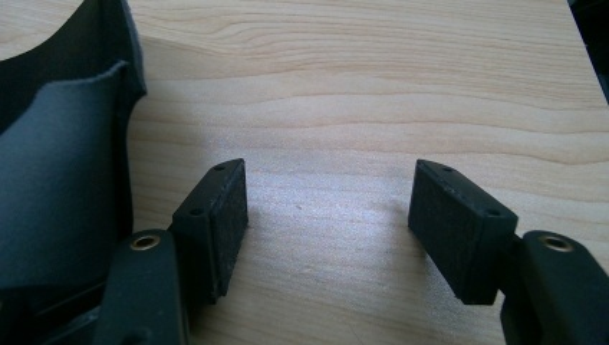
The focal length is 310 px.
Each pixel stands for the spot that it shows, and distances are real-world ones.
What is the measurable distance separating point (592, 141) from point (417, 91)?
2.91 inches

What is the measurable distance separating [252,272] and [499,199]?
95mm

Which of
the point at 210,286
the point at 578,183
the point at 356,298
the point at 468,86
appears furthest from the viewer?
the point at 468,86

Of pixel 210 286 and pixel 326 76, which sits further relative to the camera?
pixel 326 76

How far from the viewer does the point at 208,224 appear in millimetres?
68

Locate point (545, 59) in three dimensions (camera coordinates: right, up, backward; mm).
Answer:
(117, 55, -150)

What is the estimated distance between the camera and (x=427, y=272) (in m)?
0.104

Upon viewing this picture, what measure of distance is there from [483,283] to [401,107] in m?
0.084

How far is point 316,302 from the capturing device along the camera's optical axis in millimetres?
99

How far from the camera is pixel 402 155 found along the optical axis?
12.4 centimetres

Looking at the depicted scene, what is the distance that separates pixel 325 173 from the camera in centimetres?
12.0

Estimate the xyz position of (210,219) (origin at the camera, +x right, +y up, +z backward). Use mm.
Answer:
(-21, -10, -68)

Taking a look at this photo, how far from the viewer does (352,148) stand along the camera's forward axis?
125 millimetres

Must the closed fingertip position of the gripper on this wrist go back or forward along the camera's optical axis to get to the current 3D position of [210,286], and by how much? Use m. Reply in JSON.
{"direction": "back", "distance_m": 0.042}

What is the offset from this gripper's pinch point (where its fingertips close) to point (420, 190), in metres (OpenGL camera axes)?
(0.025, 0.001, 0.023)

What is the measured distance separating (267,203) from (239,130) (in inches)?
1.38

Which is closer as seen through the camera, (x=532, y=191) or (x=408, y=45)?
(x=532, y=191)

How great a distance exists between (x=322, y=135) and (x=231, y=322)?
75 mm

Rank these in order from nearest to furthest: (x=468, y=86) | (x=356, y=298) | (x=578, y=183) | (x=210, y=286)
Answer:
1. (x=210, y=286)
2. (x=356, y=298)
3. (x=578, y=183)
4. (x=468, y=86)

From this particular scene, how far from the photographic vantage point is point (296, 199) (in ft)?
0.377

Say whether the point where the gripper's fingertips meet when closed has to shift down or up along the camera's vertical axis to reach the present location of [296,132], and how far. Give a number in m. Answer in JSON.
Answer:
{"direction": "up", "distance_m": 0.023}

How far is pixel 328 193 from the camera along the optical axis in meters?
0.116

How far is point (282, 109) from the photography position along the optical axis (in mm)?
134

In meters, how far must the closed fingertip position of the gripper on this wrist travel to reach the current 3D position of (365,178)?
0.017

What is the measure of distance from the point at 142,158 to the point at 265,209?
0.176 feet

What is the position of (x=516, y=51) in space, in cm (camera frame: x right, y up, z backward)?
(10.5, 6.0, -15.3)
